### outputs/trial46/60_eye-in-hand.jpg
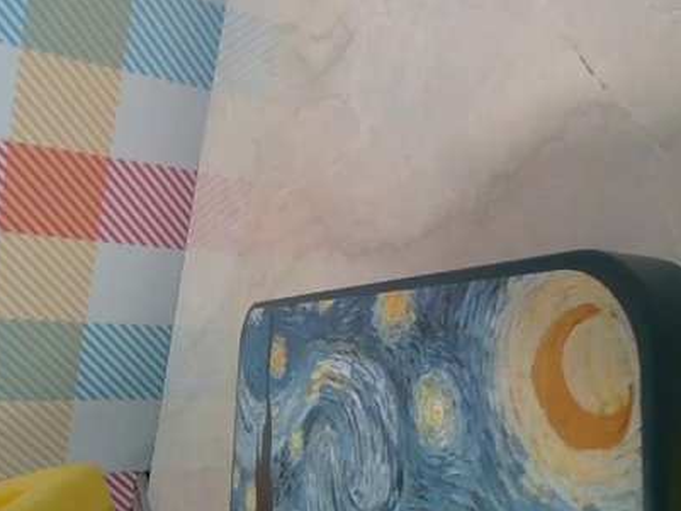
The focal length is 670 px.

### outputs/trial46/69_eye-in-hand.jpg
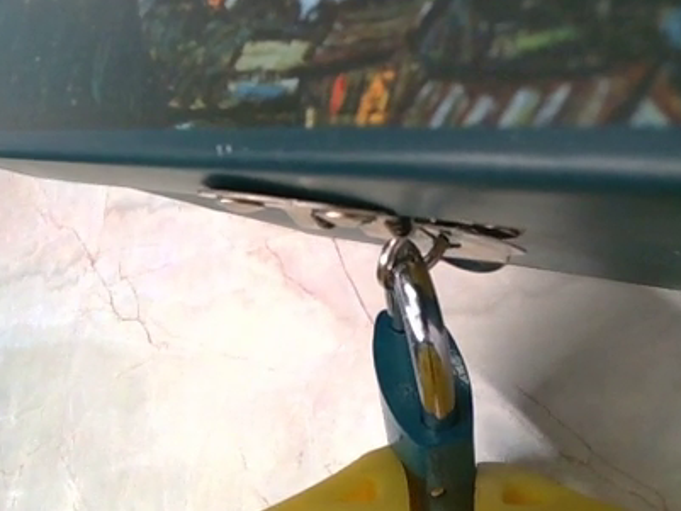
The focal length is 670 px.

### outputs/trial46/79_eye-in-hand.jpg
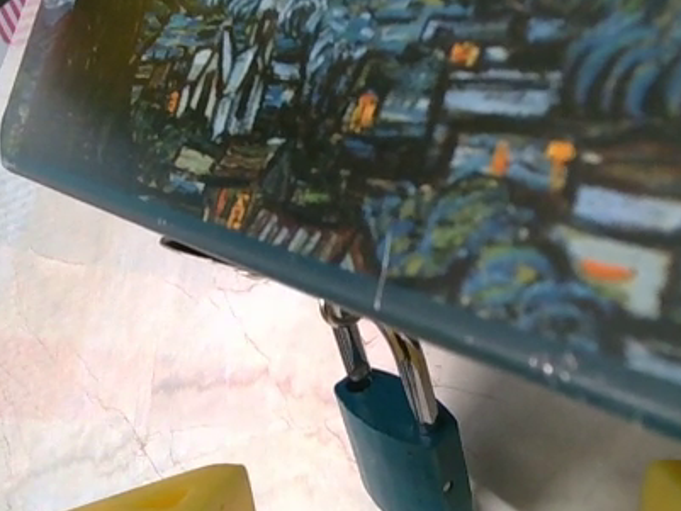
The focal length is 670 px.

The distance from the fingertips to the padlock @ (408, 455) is 11 mm.
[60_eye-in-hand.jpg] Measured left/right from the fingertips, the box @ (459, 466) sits 3 mm right.
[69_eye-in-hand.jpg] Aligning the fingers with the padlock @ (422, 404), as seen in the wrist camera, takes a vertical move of 20 mm up.
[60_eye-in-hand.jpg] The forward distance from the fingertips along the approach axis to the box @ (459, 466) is 19 mm.
